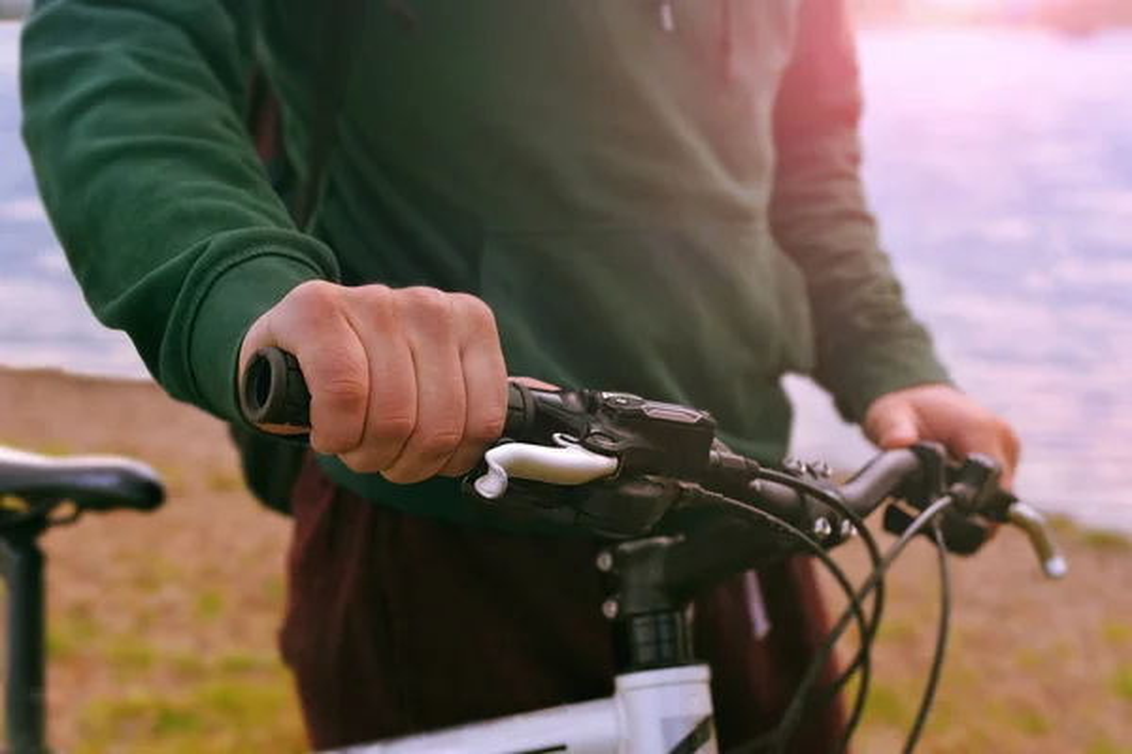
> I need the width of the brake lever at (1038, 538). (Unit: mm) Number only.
18
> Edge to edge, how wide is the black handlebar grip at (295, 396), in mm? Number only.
28
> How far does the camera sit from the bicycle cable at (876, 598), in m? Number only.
1.056
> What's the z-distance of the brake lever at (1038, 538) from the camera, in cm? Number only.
122.3
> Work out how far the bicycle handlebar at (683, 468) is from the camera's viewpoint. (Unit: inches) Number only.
31.8
